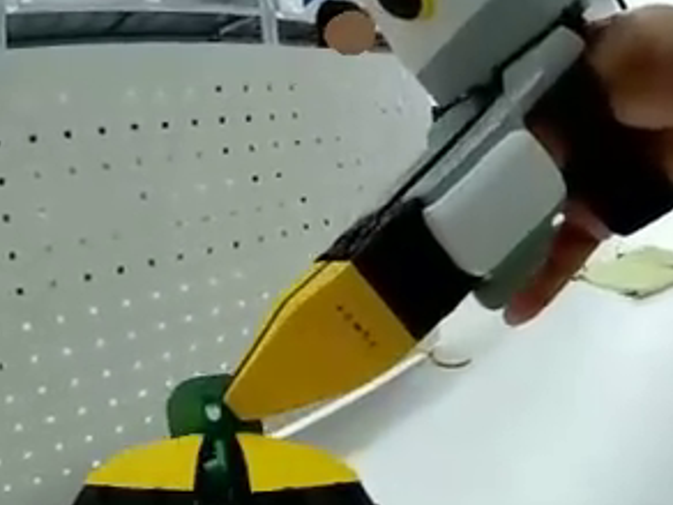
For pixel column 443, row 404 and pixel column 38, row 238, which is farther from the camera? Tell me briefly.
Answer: The more distant is pixel column 443, row 404.
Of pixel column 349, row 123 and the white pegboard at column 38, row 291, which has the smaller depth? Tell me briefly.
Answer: It's the white pegboard at column 38, row 291.
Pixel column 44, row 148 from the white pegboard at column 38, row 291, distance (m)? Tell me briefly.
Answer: ~0.100 m
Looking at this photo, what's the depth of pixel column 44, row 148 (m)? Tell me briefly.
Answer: Maybe 0.279 m.
